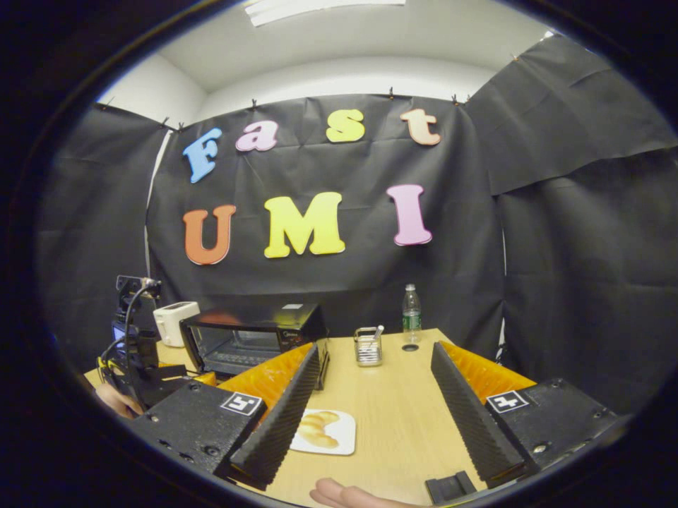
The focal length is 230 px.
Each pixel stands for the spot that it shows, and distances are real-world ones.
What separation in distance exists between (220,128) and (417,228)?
55.07 inches

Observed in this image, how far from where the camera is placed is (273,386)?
91 mm

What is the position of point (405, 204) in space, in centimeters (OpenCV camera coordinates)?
(27.6, -24.3, 92.3)

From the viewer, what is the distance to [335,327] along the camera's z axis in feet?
3.013

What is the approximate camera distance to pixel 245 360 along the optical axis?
20.26 inches

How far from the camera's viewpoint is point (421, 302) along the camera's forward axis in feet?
2.906

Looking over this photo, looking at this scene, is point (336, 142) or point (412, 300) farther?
point (336, 142)

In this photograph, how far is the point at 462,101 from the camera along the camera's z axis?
968 mm

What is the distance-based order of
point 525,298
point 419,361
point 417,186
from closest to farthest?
point 419,361 < point 525,298 < point 417,186

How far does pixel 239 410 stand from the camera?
6.1 centimetres

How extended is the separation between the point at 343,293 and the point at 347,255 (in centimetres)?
18.1

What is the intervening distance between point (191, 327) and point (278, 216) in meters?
0.708

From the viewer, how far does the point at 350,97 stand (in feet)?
3.545

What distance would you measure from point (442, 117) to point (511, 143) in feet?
1.538

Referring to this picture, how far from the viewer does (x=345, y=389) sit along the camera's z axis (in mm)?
443

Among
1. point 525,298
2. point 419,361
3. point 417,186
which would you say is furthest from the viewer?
point 417,186

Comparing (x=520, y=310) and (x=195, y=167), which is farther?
(x=195, y=167)

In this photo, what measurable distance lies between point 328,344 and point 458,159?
42.39 inches

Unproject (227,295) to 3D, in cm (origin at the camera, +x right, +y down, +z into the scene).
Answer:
(-52.6, 21.5, 96.5)

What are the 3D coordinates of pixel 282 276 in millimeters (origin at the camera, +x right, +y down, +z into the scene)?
(-248, 108, 979)

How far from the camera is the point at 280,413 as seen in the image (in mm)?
69

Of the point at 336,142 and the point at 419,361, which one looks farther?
the point at 336,142

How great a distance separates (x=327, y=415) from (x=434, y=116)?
1478 mm
